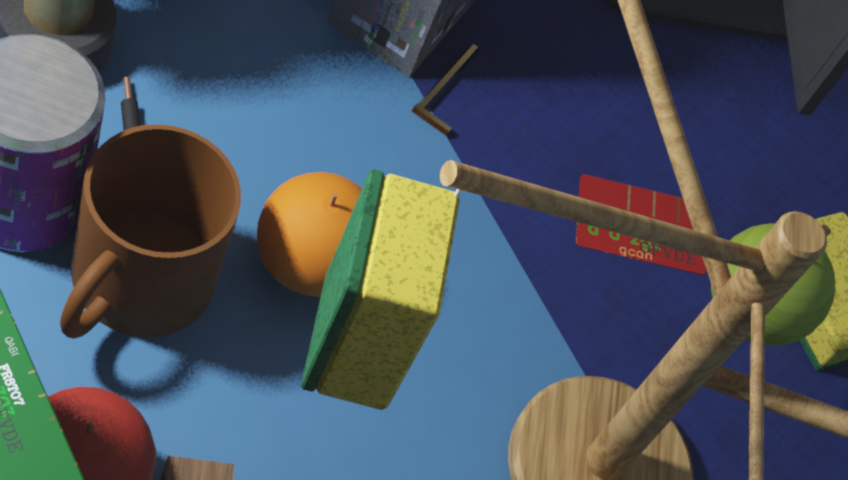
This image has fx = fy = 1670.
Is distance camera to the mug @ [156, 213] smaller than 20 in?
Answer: no
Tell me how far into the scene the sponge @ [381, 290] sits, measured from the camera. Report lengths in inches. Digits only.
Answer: 24.5
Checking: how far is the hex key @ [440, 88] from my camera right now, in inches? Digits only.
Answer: 41.8
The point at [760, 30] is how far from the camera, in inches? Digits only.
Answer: 45.5
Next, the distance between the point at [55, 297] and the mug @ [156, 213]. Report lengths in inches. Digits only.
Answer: 3.1
